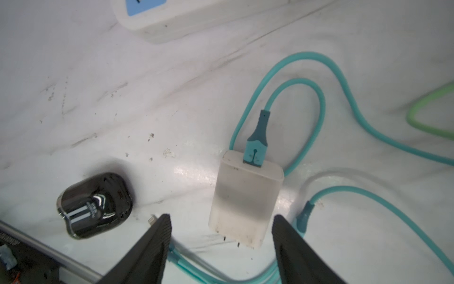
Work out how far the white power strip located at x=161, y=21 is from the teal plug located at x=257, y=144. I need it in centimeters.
10.7 centimeters

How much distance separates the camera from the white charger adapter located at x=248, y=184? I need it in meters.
0.104 meters

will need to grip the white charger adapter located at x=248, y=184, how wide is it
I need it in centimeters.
4.0 centimeters

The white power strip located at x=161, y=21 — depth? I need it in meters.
0.115 meters

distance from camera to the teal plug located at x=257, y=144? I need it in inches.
4.2 inches

